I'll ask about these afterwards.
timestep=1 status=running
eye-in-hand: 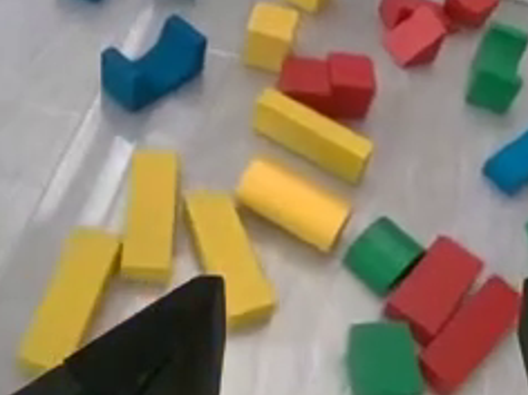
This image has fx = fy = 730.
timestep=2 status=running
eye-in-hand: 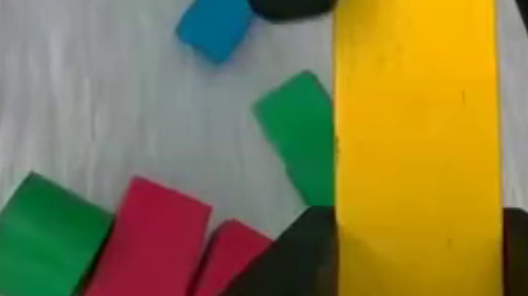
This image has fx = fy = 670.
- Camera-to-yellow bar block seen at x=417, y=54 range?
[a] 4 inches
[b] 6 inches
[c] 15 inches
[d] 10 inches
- [a]
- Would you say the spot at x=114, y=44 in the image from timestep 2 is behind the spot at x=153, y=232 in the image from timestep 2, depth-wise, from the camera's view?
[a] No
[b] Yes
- [b]
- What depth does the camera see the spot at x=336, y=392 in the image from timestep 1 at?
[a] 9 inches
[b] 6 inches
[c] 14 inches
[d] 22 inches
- [c]
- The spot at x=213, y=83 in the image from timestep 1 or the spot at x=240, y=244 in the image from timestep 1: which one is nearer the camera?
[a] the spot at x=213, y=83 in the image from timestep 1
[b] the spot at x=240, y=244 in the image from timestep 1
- [b]
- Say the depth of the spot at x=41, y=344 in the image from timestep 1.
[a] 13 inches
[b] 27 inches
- [a]
